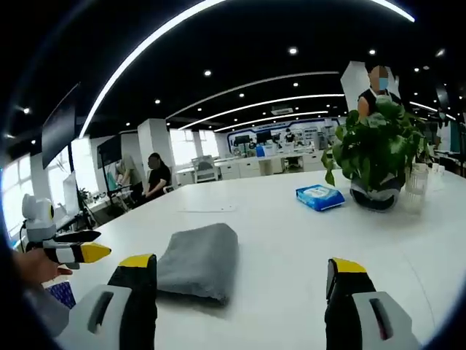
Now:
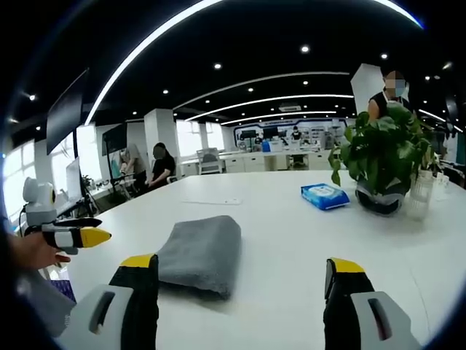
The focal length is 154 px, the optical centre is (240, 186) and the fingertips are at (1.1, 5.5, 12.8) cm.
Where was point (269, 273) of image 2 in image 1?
[267, 277]
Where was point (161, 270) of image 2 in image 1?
[160, 279]
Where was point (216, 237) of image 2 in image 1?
[213, 245]
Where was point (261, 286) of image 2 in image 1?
[260, 290]
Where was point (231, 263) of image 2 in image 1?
[229, 270]
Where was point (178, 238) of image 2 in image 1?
[176, 248]
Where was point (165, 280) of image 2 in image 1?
[164, 289]
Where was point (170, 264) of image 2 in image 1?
[169, 273]
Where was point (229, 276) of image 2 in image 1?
[227, 283]
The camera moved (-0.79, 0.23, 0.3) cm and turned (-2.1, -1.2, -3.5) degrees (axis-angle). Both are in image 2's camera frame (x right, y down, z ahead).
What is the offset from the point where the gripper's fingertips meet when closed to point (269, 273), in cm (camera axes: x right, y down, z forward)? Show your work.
Match in image 1: (267, 277)
Lens distortion: too large to triangulate
Depth: about 22.0 cm
Right of the camera: about 4.8 cm
Down from the camera: about 14.1 cm
From the fingertips = (right, down, depth) - fingertips = (4.8, 14.1, 22.0) - (1.1, 5.5, 12.8) = (3.7, 8.6, 9.2) cm
Between the fingers? no
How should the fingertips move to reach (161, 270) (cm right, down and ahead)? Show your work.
Match in image 1: (160, 279)
Lens distortion: too large to triangulate
Depth: about 20.2 cm
Right of the camera: about -13.0 cm
Down from the camera: about 13.7 cm
From the fingertips = (right, down, depth) - fingertips = (-13.0, 13.7, 20.2) - (1.1, 5.5, 12.8) = (-14.1, 8.2, 7.4) cm
Between the fingers? no
